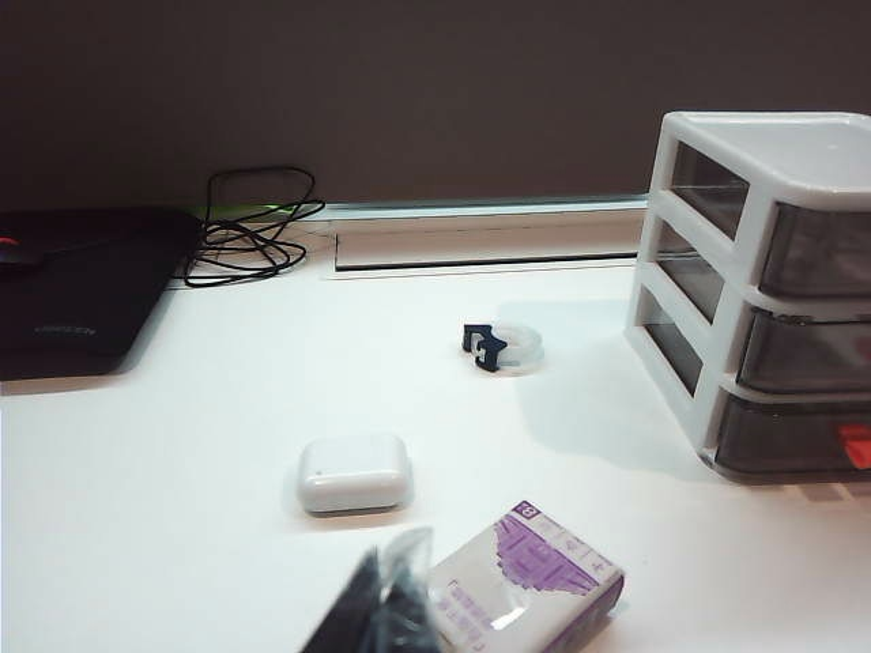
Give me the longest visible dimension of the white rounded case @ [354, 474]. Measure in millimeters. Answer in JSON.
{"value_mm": 55}

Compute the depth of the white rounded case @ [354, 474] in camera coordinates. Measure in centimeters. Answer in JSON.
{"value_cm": 30.0}

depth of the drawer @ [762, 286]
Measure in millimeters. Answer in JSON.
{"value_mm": 282}

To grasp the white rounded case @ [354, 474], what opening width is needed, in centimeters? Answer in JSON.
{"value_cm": 3.8}

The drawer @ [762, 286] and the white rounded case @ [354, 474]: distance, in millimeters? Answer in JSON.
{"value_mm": 209}

